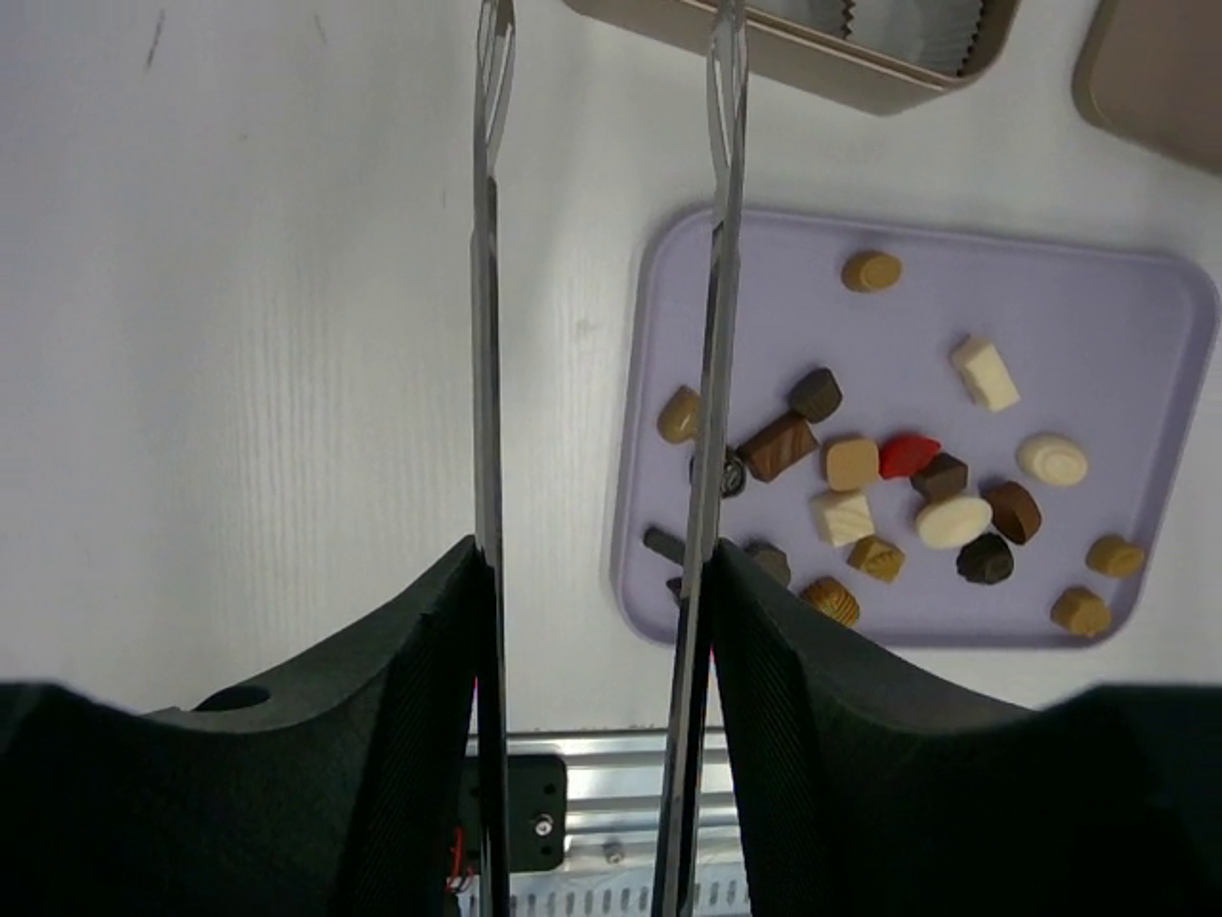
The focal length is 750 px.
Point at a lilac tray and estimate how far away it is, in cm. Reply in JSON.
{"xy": [1100, 333], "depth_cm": 39.2}
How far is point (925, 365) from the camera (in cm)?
38.2
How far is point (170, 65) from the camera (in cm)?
30.4
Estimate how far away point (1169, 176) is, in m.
0.378
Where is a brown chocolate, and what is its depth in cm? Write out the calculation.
Location: (783, 444)
Endpoints: (749, 467), (807, 426)
Size in pixels = √((807 − 749)² + (467 − 426)²) = 71 px
Real size ≈ 3.5 cm
Distance = focal length × real size / size in pixels = 750 × 3.5 / 71 = 37.0 cm
